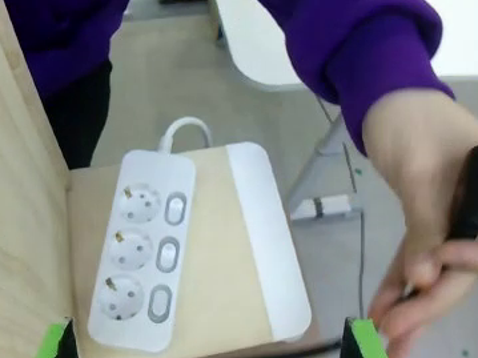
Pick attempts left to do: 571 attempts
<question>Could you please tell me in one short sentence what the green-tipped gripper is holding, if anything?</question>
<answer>The gripper doesn't appear to be holding anything.</answer>
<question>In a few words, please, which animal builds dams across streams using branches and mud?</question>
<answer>The beaver</answer>
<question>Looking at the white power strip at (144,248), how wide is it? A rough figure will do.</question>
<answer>About 0.07 meters</answer>
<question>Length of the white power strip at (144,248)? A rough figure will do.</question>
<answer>About 0.17 meters</answer>
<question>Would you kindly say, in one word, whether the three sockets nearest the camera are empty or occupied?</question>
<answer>Empty</answer>
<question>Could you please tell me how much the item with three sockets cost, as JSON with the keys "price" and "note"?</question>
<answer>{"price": null, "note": "The price can't be told from the photo."}</answer>
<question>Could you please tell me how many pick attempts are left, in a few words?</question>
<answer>571 attempts</answer>
